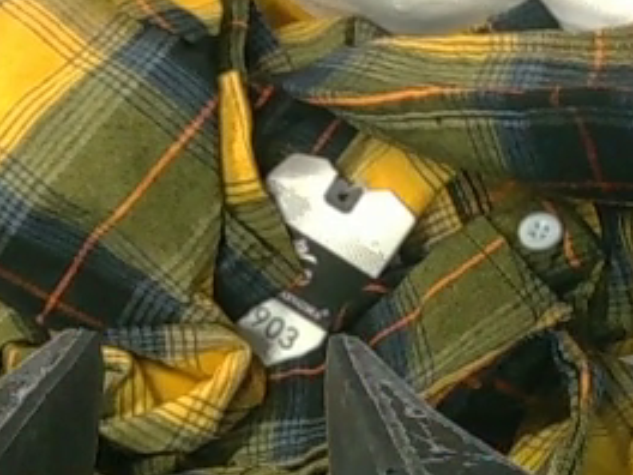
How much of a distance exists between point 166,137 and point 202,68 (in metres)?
0.024

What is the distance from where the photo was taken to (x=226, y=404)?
0.929ft

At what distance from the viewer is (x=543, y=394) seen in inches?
8.16

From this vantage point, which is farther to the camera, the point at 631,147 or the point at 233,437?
the point at 233,437

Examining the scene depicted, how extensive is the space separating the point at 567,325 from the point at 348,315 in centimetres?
8.0

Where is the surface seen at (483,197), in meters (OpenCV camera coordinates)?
(0.052, -0.013, 0.303)

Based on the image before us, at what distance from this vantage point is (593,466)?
0.206 metres

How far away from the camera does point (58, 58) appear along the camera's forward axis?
292mm

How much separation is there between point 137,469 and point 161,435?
12 millimetres

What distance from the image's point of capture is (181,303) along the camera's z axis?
29.4cm

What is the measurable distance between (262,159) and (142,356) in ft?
0.241

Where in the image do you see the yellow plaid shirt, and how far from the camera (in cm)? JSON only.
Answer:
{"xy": [85, 142], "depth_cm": 27.9}

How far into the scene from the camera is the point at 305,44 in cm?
31.8

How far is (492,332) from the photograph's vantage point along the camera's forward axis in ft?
0.853

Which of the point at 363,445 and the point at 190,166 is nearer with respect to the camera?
the point at 363,445

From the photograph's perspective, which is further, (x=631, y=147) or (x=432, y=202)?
(x=432, y=202)

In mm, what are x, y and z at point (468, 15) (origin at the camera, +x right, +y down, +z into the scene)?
(47, -69, 295)

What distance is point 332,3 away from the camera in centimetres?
32.3
